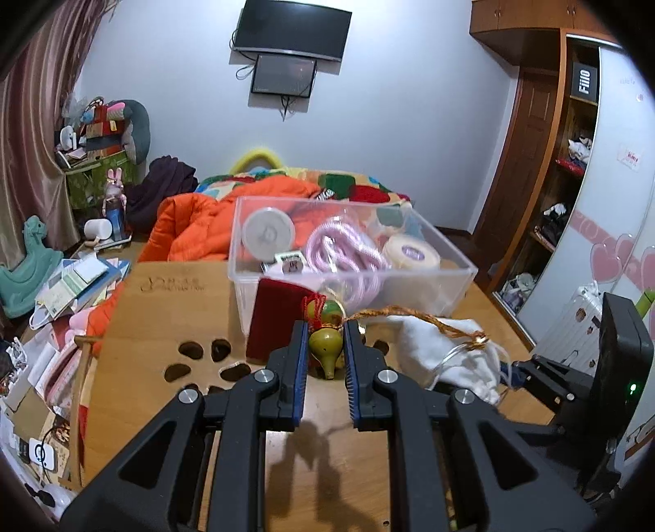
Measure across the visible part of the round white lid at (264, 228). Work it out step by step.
Real size ≈ 5.9 cm
Opposite edges: (254, 211), (280, 253)
Size in pixels = √((280 - 254)² + (253 - 211)²) = 49 px
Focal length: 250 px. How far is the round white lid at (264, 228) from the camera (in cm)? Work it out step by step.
Depth = focal length · real size / size in pixels = 250 · 5.9 / 49 = 30.1 cm
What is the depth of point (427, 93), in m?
1.573
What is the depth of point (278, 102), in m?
1.446
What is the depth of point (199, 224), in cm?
40.7
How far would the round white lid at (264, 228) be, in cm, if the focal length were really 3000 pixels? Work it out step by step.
Depth = focal length · real size / size in pixels = 3000 · 5.9 / 49 = 361.2 cm
